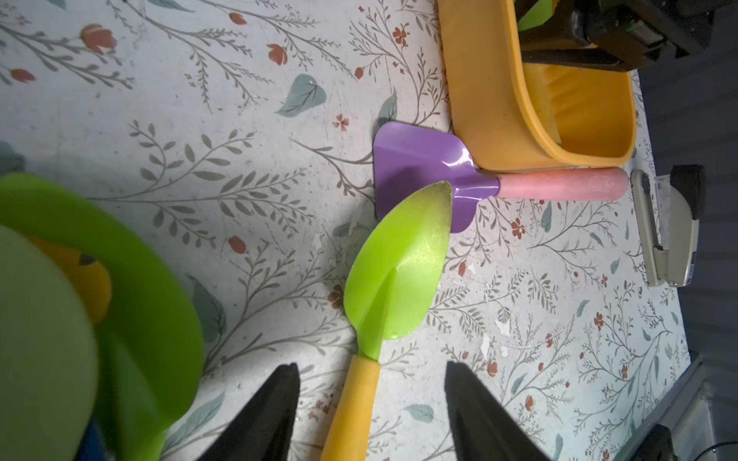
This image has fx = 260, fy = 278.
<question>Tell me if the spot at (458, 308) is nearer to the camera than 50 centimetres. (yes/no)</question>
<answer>yes</answer>
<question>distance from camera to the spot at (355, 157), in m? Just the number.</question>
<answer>0.165</answer>
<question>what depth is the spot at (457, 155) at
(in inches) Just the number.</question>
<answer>7.7</answer>
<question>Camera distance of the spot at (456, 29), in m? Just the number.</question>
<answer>0.186</answer>
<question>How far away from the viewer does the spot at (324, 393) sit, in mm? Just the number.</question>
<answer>143</answer>
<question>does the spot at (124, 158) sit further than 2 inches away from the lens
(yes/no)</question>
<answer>yes</answer>
